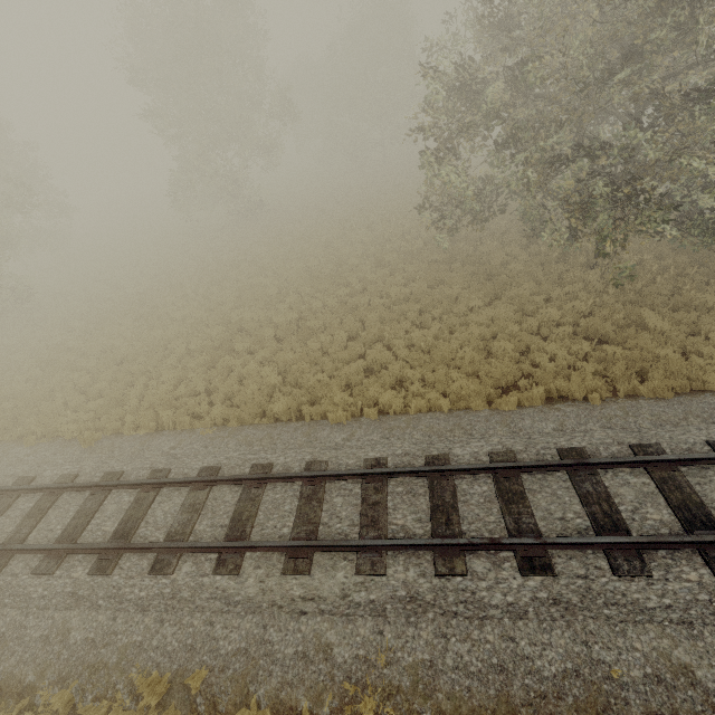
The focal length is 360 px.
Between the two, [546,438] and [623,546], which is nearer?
[623,546]

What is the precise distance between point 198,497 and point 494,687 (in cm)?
662

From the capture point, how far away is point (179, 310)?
18.9 metres

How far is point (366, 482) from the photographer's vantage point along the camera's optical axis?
7773mm

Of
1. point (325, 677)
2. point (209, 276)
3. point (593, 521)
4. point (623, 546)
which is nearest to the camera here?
point (325, 677)

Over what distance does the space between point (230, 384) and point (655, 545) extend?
1147cm

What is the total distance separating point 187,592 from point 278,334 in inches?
372

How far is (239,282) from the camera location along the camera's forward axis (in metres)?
19.6

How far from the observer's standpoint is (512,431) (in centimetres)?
840

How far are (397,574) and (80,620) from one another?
19.8 feet

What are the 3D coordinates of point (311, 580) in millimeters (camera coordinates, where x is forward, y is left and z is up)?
(6434, 834, -4011)

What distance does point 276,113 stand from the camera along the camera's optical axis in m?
26.0

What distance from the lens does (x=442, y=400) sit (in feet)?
31.4

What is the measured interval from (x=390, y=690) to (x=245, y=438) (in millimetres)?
6389

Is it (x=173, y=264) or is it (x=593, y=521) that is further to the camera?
(x=173, y=264)

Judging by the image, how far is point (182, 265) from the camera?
81.8ft

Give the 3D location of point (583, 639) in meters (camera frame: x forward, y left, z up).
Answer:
(5.25, -3.32, -4.14)

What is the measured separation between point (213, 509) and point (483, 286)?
38.8 feet

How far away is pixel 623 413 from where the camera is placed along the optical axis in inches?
325

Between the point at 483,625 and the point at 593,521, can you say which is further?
the point at 593,521

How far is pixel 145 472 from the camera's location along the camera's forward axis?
9.28 metres

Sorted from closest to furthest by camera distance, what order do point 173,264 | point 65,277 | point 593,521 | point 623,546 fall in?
point 623,546 → point 593,521 → point 173,264 → point 65,277

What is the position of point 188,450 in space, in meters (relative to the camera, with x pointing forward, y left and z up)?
(9.83, 4.65, -2.56)
